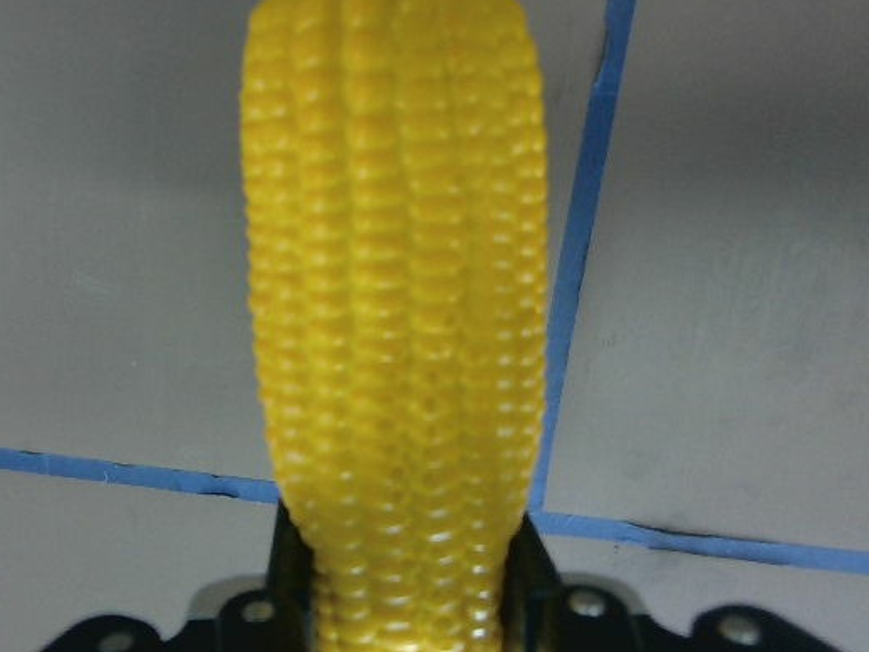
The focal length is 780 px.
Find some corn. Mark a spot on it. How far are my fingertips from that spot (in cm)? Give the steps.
Where the fingertips would meet: at (396, 540), depth: about 16.0 cm
Corn: at (396, 188), depth: about 10.5 cm
Ahead = object depth - fingertip depth = 10.5 - 16.0 = -5.5 cm
Right of the fingertips: about -0.4 cm
Down from the fingertips: about -6.8 cm
Straight-line distance = sqrt(ahead^2 + right^2 + down^2) = sqrt((-5.5)^2 + (-0.4)^2 + (-6.8)^2) = 8.8 cm
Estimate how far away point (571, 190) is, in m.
0.285
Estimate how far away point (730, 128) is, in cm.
27.6
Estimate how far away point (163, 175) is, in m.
0.291
